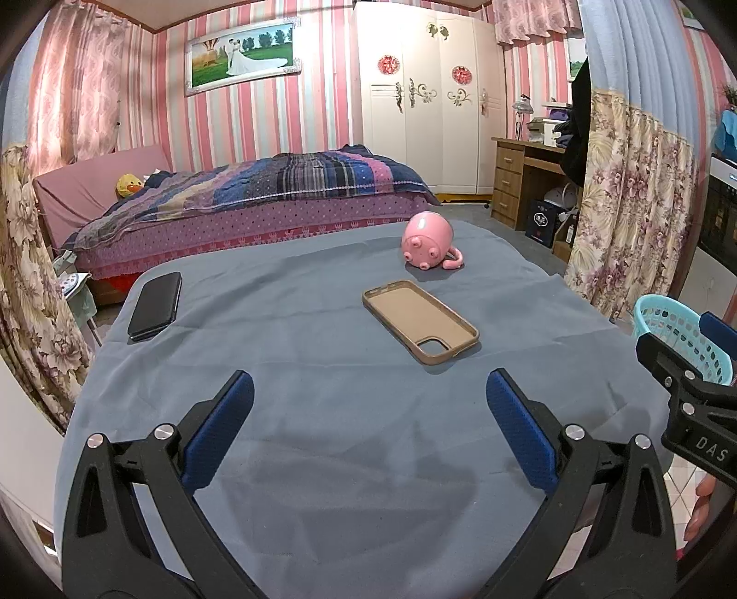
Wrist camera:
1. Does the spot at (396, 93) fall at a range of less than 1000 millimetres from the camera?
No.
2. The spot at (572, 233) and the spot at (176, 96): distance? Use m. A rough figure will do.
4.01 metres or so.
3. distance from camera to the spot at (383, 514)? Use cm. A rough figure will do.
Somewhere near 15 centimetres.
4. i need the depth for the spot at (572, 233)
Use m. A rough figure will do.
About 1.53 metres.
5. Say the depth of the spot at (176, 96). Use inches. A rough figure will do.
Roughly 81 inches.
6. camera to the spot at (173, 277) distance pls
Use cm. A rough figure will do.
40 centimetres from the camera.
